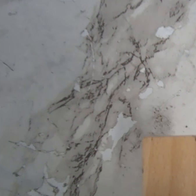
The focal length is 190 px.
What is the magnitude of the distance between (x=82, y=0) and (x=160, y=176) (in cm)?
13.9

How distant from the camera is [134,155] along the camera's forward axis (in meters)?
0.132

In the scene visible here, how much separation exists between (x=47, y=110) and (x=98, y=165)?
0.052 meters

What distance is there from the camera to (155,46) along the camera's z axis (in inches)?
5.64

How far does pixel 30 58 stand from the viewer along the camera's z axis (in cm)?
17.2

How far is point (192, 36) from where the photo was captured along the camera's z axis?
13.5 centimetres

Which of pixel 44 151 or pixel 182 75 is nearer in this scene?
pixel 182 75

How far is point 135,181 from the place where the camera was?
0.421 feet

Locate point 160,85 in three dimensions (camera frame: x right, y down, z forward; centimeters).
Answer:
(4.4, -0.9, 13.6)

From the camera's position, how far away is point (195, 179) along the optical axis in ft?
0.244

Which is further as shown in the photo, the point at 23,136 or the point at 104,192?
the point at 23,136

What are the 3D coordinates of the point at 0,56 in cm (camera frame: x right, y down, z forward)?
(-6.5, -2.7, 18.0)

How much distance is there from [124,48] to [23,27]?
77mm

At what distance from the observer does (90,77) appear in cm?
15.5

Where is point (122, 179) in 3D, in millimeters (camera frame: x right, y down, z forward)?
(16, 52, 132)

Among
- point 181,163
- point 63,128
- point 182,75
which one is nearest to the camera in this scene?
point 181,163

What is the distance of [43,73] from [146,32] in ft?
0.264

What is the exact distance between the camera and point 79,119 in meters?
0.151

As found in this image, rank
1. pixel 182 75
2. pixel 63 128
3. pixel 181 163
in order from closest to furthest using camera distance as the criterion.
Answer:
pixel 181 163
pixel 182 75
pixel 63 128

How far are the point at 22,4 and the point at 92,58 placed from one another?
6.8cm

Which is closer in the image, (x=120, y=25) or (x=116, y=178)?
(x=116, y=178)

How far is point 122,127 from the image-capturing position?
0.457 ft

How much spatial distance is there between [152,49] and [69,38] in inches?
2.43
